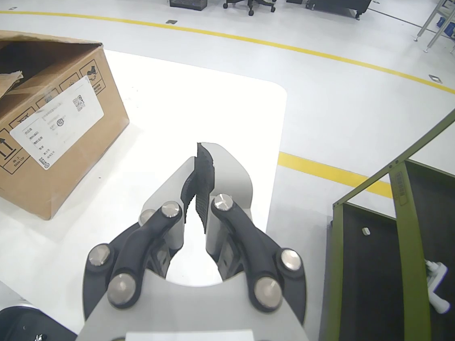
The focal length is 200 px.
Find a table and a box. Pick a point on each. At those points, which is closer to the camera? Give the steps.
Table: at (190, 114), depth ≈ 44.1 cm
Box: at (49, 122), depth ≈ 25.2 cm
Compare the depths: 25.2 < 44.1
Answer: box
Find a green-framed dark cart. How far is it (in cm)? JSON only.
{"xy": [375, 258], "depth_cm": 72.3}
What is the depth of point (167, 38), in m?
2.001
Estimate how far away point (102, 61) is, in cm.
29.8
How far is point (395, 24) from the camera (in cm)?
257.3
